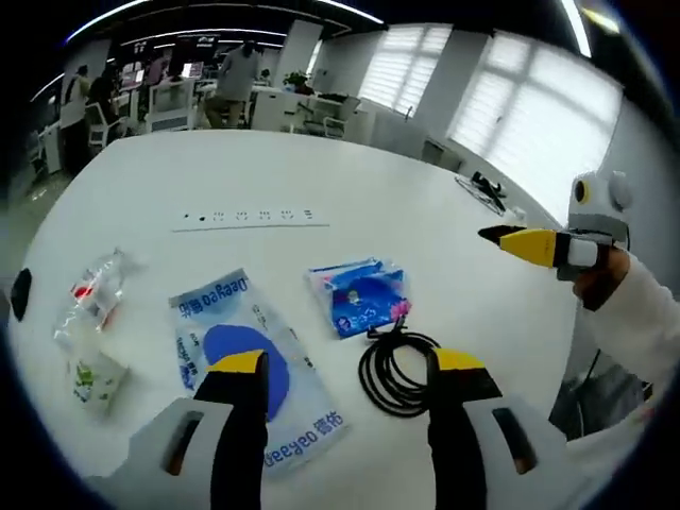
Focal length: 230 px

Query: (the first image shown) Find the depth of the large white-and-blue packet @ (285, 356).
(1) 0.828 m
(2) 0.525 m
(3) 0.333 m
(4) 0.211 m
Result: 4
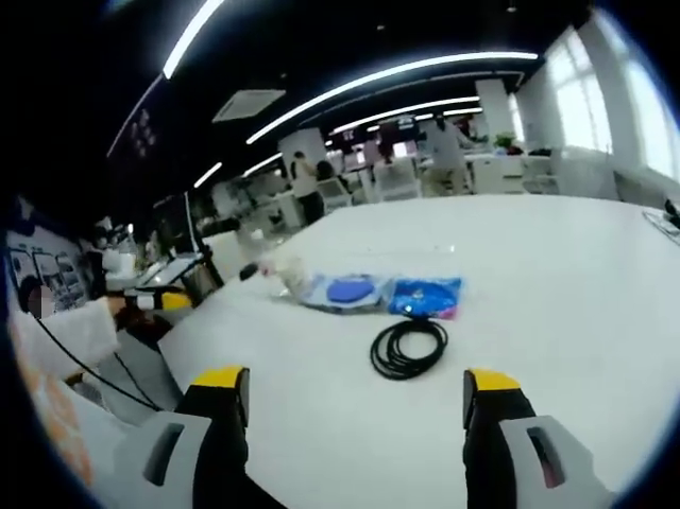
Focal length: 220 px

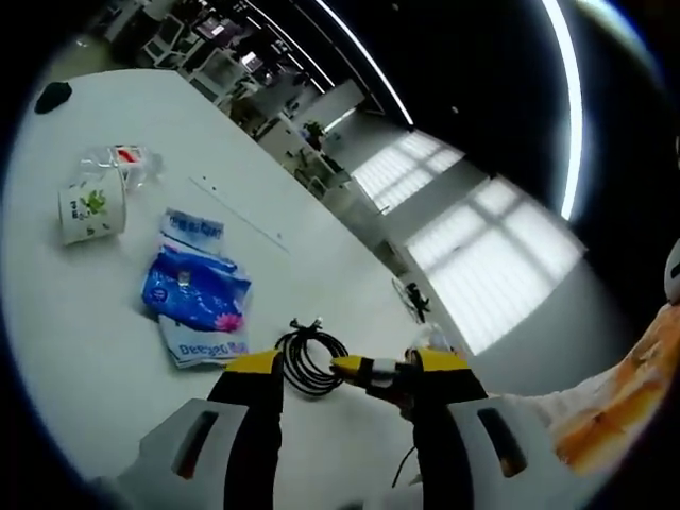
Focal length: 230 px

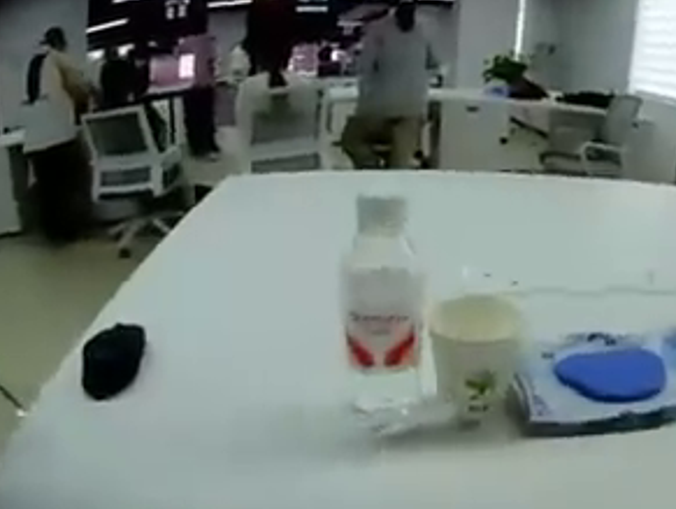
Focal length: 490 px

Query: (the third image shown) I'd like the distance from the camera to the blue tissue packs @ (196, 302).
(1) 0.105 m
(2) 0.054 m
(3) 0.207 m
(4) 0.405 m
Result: 3
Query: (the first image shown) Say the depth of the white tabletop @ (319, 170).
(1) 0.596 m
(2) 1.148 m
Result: 1
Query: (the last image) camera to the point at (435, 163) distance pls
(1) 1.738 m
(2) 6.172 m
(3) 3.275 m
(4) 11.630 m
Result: 3
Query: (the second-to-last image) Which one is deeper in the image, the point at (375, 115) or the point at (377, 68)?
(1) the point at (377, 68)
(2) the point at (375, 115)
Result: 2
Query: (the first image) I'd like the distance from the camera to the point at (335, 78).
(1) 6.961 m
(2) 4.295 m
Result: 2
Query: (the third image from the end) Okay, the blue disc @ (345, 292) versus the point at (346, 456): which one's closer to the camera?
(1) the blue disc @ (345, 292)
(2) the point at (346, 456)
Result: 2
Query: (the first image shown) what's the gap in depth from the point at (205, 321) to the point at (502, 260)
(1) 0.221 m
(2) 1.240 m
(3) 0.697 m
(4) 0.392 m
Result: 4
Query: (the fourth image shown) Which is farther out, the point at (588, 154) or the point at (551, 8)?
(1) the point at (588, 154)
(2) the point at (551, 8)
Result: 2
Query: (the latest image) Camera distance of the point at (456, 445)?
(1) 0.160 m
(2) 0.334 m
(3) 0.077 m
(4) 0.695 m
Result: 2
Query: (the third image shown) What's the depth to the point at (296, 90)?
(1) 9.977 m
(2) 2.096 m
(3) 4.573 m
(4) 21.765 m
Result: 2
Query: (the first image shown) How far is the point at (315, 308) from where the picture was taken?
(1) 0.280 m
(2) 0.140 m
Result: 1
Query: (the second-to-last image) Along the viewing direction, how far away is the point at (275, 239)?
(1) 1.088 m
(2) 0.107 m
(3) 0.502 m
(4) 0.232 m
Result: 3
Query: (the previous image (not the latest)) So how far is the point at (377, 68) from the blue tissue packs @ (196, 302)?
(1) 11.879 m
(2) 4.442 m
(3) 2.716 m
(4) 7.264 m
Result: 2
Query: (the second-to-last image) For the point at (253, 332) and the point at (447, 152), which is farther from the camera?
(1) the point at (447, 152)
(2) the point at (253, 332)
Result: 1
